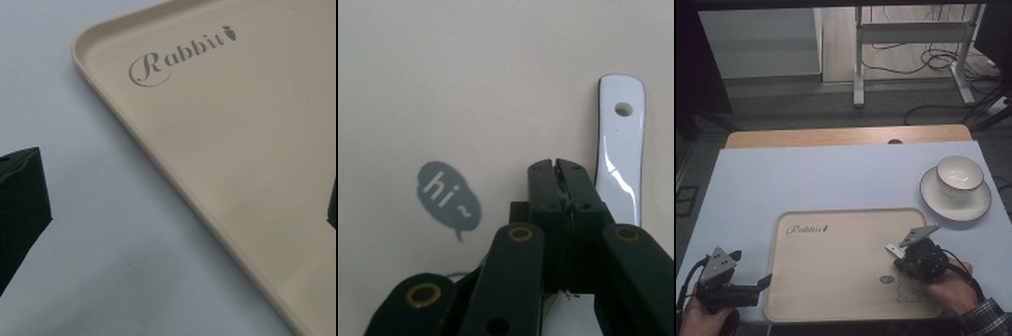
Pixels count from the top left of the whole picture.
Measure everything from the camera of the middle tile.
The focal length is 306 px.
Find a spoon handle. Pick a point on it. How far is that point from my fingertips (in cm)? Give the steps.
Where the fingertips would meet: at (551, 185), depth ≈ 11.2 cm
Spoon handle: at (623, 149), depth ≈ 11.8 cm
Ahead = object depth - fingertip depth = 11.8 - 11.2 = 0.6 cm
Right of the fingertips ≈ 2.8 cm
Down from the fingertips ≈ -1.4 cm
Total distance = sqrt(ahead^2 + right^2 + down^2) = sqrt(0.6^2 + 2.8^2 + (-1.4)^2) = 3.2 cm
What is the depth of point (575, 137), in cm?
12.1
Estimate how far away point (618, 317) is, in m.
0.063
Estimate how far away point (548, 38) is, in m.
0.134
